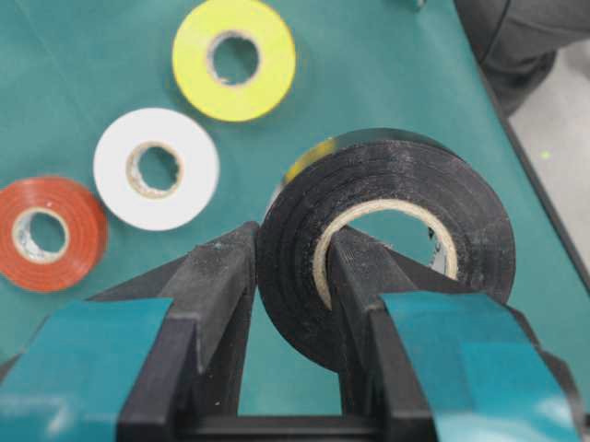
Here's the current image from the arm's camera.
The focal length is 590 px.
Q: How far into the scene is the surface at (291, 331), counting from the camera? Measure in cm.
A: 15.1 cm
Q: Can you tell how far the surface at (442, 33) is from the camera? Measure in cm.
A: 37.1 cm
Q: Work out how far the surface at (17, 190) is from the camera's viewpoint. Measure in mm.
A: 376 mm
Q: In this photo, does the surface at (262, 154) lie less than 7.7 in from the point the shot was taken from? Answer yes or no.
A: No
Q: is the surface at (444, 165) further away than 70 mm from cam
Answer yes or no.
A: Yes
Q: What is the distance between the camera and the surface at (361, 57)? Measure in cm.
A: 37.6 cm
